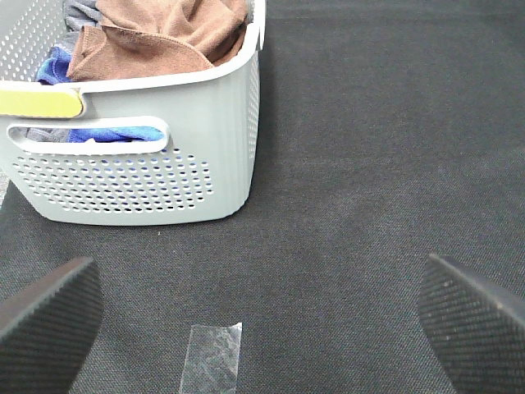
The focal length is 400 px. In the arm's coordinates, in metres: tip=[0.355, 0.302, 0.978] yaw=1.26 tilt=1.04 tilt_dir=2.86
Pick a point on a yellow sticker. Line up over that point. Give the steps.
Yellow sticker: pixel (40, 101)
Where the gripper would land: below the picture
Error right in the picture ≈ -0.148 m
Error up in the picture ≈ 0.161 m
Picture right, in the arm's axes = (cos(yaw), sin(yaw)) = (cos(1.26), sin(1.26)) = (0.306, 0.952)
Picture up, in the arm's axes = (-sin(yaw), cos(yaw)) = (-0.952, 0.306)
Move = error right · picture right + error up · picture up = -0.148 · (0.306, 0.952) + 0.161 · (-0.952, 0.306) = (-0.199, -0.092) m
Goal = tip + move = (0.355, 0.302) + (-0.199, -0.092) = (0.156, 0.210) m
Length of the move = √((-0.199)² + (-0.092)²) = 0.219 m
Lined up to begin with (within 0.02 m)? 0.219 ≥ 0.02, so no
